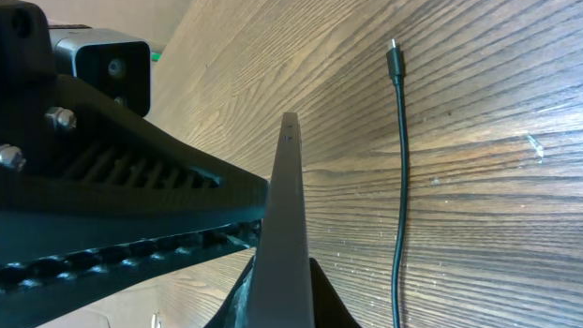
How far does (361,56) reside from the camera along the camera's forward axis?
0.250 meters

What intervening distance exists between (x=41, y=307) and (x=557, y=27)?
0.232 m

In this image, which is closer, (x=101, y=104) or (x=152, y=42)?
(x=101, y=104)

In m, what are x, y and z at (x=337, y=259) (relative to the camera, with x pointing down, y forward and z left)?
(0.085, 0.274, -0.042)

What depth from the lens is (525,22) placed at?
6.31 inches

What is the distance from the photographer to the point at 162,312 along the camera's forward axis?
2.553 feet

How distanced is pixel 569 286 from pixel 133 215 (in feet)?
0.639

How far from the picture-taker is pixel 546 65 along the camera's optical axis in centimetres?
15.3

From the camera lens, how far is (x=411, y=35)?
21.4 centimetres

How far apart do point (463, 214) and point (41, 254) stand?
20.1cm

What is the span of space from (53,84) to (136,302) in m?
0.845

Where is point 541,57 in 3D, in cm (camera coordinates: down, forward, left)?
(-5.5, 15.5, -12.9)

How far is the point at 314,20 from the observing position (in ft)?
0.977

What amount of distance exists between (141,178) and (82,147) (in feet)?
0.073

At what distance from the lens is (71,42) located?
0.396 feet

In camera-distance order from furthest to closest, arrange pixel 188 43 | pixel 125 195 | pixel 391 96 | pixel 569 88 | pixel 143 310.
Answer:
pixel 143 310
pixel 188 43
pixel 391 96
pixel 569 88
pixel 125 195

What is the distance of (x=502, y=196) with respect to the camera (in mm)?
170

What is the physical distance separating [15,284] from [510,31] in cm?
23.1

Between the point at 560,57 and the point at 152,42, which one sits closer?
the point at 560,57

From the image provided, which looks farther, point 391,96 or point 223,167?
point 391,96

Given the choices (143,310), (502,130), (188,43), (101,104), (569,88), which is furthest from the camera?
(143,310)

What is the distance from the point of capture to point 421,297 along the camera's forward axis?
21.0 cm

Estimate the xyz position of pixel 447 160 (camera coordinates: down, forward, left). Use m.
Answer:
(-0.002, 0.194, -0.100)
